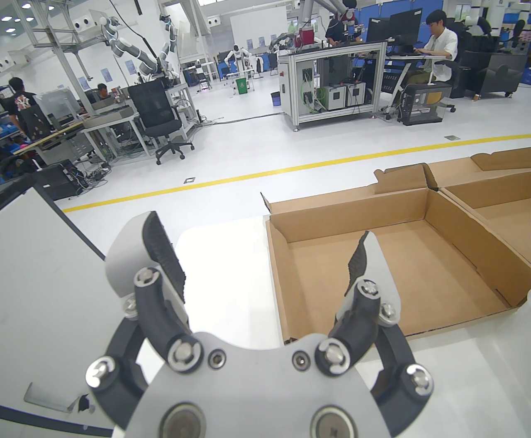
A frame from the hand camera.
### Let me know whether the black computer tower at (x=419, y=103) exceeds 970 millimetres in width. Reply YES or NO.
NO

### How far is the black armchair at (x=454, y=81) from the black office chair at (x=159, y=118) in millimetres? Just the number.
4524

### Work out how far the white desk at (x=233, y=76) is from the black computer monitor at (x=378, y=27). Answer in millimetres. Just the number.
4775

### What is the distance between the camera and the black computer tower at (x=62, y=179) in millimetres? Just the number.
2654

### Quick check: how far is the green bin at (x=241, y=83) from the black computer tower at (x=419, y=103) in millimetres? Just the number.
4789

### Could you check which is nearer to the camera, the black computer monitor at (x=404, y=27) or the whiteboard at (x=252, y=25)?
black computer monitor

